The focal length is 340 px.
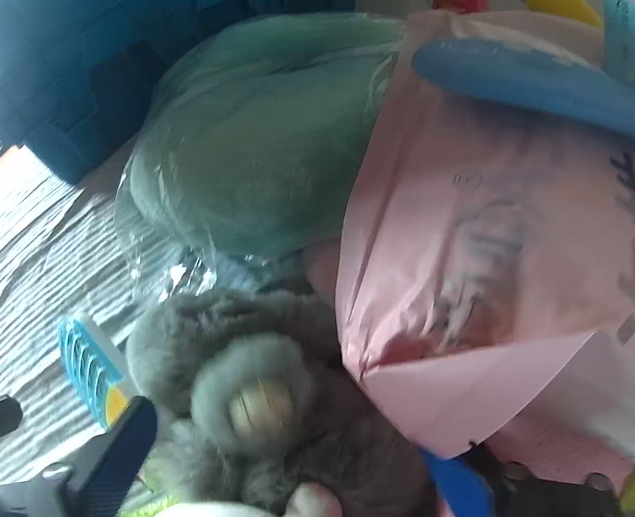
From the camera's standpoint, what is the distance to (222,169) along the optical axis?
0.143 m

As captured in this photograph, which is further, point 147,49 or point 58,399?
point 147,49

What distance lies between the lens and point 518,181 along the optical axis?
0.246 ft

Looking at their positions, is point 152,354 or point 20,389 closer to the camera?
point 152,354

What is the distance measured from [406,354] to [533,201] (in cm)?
5.0

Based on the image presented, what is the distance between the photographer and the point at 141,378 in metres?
0.115

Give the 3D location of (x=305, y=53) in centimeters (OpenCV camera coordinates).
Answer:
(-0.5, -13.9, 19.8)

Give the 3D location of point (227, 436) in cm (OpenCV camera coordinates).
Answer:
(-2.8, 5.7, 9.5)

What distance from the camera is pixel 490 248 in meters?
0.072

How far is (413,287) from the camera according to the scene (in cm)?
7.9

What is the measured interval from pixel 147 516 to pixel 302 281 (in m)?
0.156

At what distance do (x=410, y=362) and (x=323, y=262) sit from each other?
0.395 feet

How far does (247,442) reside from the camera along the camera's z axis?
0.094 metres

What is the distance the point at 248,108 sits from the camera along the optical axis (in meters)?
0.143

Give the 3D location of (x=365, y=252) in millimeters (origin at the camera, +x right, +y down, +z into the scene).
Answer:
(14, -2, 100)

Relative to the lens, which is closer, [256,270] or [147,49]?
[256,270]

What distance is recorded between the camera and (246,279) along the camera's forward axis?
0.214 meters

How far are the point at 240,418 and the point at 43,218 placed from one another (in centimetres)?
36.5

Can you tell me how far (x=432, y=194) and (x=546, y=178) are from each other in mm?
33

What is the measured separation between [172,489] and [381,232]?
11.9 cm

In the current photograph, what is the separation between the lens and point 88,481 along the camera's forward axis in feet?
0.172

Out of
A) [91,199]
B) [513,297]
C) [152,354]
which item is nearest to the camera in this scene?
[513,297]

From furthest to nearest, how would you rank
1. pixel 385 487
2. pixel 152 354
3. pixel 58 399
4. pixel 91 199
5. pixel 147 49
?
1. pixel 91 199
2. pixel 147 49
3. pixel 58 399
4. pixel 152 354
5. pixel 385 487
